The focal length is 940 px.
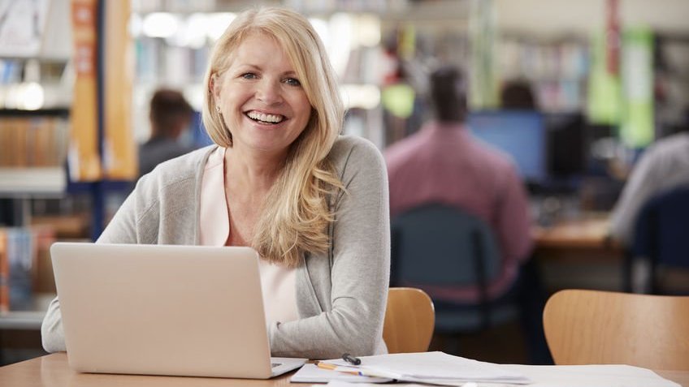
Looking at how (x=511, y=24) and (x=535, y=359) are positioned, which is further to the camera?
(x=511, y=24)

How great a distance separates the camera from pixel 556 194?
14.6 feet

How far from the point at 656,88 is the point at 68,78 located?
7386 mm

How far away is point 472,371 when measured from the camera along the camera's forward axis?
127 centimetres

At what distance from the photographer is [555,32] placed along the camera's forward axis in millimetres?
9742

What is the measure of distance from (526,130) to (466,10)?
2.41 ft

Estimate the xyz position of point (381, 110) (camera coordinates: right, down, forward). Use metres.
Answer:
(0.19, -0.42, 4.76)

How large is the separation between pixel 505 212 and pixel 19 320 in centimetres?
179

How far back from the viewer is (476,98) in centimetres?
538

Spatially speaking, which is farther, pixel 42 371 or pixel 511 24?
pixel 511 24

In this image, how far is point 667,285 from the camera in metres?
3.85

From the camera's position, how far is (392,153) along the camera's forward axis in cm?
368

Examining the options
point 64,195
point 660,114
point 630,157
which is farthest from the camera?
point 660,114

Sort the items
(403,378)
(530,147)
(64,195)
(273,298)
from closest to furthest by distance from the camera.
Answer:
(403,378) < (273,298) < (64,195) < (530,147)

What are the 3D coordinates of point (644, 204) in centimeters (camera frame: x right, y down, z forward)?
(118, 4, 369)

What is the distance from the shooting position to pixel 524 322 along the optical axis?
3.86 metres

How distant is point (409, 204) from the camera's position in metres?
3.45

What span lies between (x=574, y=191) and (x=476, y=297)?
138 centimetres

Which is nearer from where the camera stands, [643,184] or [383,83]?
[643,184]

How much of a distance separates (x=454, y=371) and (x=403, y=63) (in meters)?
3.64

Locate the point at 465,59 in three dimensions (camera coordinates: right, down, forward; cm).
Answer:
(62, -69, 484)

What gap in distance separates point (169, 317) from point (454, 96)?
2.52 m

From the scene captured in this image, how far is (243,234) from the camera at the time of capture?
69.5 inches
